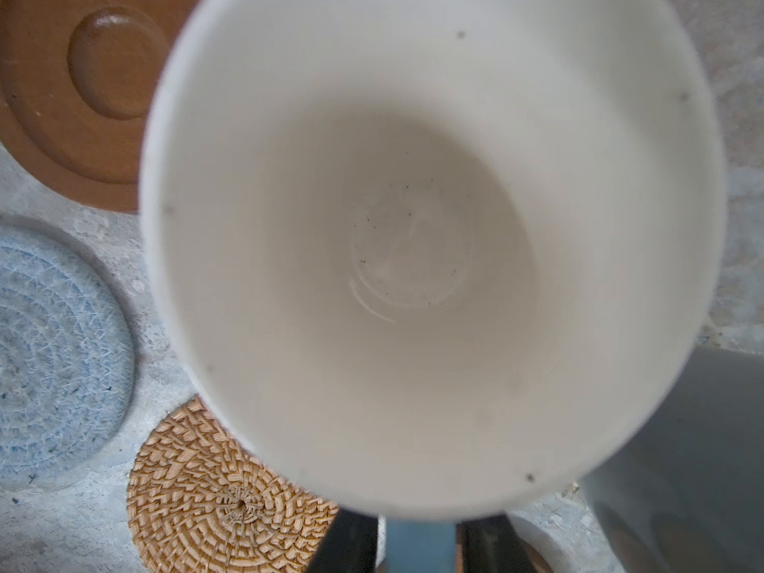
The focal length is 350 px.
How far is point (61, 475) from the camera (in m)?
0.158
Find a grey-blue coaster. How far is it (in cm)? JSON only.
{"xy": [34, 340], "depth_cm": 15.1}
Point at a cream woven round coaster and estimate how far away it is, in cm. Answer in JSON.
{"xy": [219, 516], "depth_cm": 16.3}
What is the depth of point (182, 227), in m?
0.049
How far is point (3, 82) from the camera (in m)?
0.138
